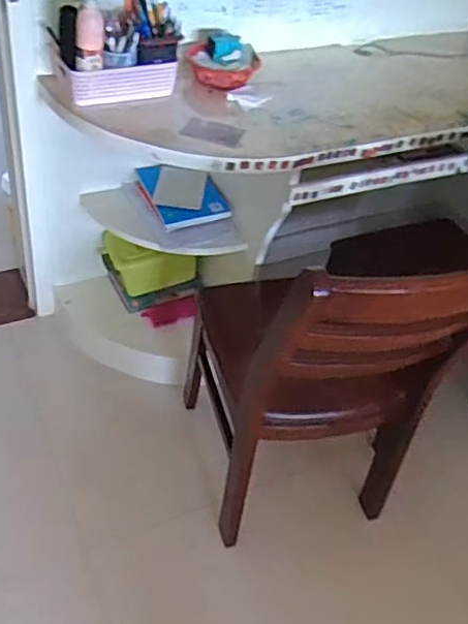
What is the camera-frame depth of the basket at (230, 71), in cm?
145.0
